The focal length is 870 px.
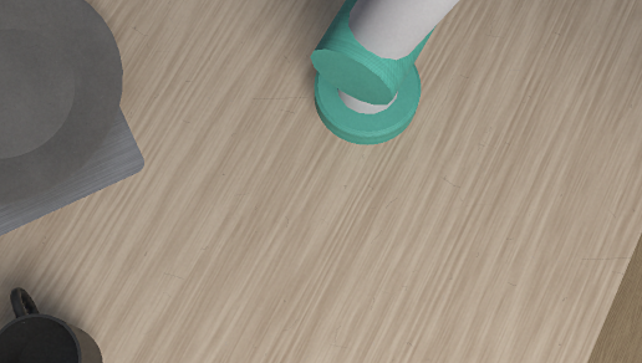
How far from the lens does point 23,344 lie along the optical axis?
2.773ft

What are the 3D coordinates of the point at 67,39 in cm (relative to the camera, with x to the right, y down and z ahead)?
(-27.8, -15.7, 94.4)

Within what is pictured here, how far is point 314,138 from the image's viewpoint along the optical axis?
92.3 cm

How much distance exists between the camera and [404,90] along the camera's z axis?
90.2 centimetres

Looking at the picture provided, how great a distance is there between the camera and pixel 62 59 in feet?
3.088

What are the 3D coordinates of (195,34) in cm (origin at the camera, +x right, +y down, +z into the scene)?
(-13.8, -16.3, 95.6)

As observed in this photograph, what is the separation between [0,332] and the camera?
778mm

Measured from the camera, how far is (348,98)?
2.866 feet

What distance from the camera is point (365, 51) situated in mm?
748

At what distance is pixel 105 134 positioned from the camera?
900 mm

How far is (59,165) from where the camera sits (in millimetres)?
896
